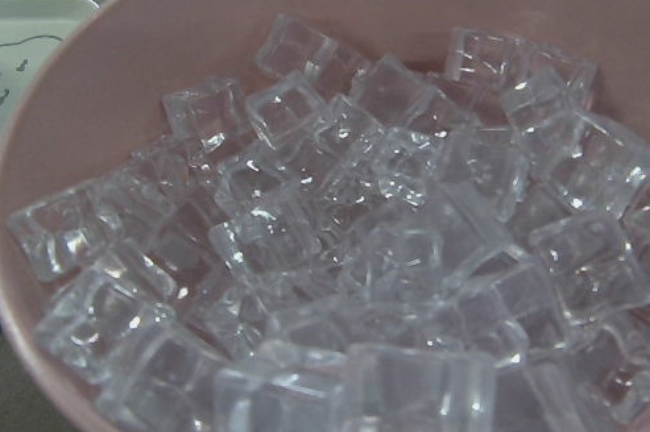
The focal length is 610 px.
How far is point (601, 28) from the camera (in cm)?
20.7
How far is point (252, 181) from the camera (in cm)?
21.1
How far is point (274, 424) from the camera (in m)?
0.12
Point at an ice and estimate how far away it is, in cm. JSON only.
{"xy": [413, 403], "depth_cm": 11.8}
